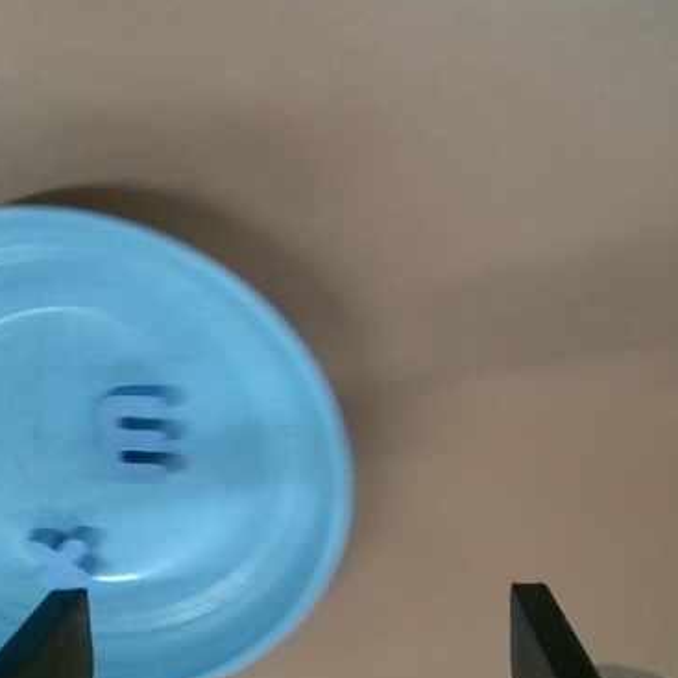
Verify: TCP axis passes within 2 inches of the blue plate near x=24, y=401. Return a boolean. False
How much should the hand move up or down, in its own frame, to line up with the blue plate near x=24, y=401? You'd move 1.0 inches up.
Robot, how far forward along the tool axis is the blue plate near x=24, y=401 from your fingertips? That'd be 3.8 inches.
